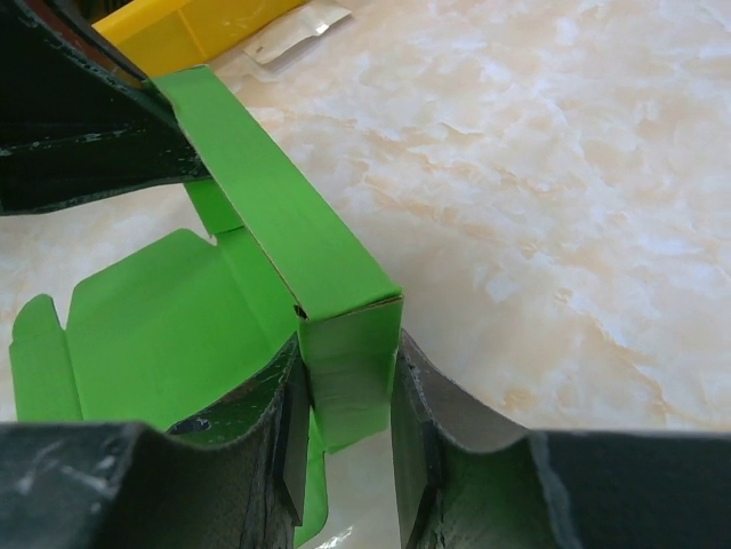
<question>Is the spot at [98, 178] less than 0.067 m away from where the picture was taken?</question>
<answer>No</answer>
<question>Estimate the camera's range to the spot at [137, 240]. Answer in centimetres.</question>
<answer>27.7 cm</answer>
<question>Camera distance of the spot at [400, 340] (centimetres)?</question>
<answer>13.0 cm</answer>
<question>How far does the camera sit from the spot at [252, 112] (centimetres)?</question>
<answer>30.5 cm</answer>
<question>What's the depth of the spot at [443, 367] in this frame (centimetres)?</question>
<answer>21.5 cm</answer>
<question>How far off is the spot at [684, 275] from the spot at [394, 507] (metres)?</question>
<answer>0.176 m</answer>
